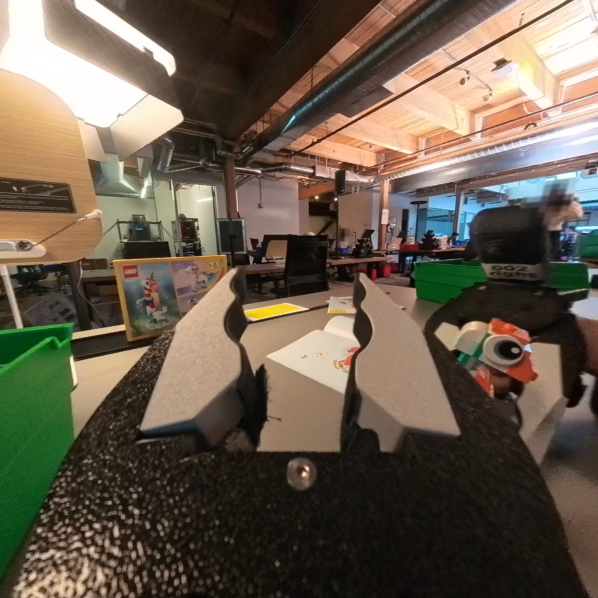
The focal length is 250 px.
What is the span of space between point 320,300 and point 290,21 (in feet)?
12.059

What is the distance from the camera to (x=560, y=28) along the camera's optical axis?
3.098m

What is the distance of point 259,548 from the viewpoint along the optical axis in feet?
0.134

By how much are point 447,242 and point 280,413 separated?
5.587m

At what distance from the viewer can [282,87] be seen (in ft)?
10.530

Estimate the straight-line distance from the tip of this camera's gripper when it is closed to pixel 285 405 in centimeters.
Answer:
16.3

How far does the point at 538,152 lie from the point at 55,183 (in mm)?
7161

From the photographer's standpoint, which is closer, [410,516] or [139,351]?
[410,516]

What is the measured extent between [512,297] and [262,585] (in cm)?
27.1

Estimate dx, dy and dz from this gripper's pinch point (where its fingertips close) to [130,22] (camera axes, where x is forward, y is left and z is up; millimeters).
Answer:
(221, 252, 397)

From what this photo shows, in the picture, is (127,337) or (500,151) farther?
(500,151)

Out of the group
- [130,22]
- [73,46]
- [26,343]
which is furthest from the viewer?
[130,22]

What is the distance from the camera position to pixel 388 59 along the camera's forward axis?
2.388m

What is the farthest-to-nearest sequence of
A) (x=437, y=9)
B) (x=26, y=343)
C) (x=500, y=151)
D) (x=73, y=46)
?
1. (x=500, y=151)
2. (x=437, y=9)
3. (x=73, y=46)
4. (x=26, y=343)

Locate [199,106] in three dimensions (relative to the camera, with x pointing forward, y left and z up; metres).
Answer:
(4.132, 1.634, 3.162)

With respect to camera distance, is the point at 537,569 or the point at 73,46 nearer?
the point at 537,569

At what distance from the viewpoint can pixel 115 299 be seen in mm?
4401

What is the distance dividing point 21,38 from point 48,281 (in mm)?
6130

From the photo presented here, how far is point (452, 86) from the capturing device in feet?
13.863

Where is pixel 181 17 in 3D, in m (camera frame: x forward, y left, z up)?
(2.714, 1.272, 3.048)

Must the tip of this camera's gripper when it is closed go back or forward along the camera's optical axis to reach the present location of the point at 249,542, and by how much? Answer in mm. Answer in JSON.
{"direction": "back", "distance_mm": 111}

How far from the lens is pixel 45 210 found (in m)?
0.306

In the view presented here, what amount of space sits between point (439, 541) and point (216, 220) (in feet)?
7.725

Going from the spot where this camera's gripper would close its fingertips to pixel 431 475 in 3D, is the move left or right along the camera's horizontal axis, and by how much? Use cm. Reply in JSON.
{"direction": "right", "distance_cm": 2.6}

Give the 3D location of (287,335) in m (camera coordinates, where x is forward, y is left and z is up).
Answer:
(0.452, 0.020, -0.067)

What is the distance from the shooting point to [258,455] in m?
0.052

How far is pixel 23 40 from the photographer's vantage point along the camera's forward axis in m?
0.286
